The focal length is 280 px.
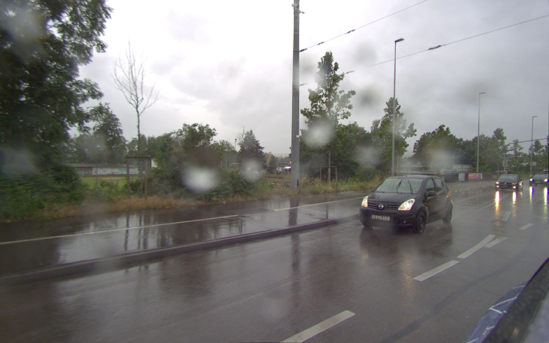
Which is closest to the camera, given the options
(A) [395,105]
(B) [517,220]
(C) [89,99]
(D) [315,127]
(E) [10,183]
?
(E) [10,183]

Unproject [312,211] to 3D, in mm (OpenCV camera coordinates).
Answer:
(1432, 1442, 9752)

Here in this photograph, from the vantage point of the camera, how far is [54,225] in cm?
766

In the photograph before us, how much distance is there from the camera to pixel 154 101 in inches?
401

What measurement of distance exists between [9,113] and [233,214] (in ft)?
21.4

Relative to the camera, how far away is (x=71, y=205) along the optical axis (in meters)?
8.16

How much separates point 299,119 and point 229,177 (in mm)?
5640

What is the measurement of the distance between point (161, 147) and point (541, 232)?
1179 cm

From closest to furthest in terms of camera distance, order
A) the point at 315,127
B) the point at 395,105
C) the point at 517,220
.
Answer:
1. the point at 517,220
2. the point at 315,127
3. the point at 395,105

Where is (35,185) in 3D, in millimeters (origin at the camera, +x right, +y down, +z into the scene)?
(-6399, 451, 7699)

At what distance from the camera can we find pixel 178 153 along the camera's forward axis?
1050 centimetres

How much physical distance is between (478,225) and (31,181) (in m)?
12.4

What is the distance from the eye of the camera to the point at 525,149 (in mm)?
54865

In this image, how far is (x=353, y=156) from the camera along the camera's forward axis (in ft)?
207

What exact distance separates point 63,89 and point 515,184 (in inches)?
1276

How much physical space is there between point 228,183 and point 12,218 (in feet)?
23.3

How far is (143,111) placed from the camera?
9792mm

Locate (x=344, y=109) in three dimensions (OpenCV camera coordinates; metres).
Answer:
(4.91, -3.75, 18.77)

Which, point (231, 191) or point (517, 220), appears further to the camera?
point (231, 191)

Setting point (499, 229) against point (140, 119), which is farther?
point (140, 119)

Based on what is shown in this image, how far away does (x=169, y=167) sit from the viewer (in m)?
11.0

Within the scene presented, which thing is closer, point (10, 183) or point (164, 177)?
point (10, 183)

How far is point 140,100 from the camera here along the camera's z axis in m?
10.0
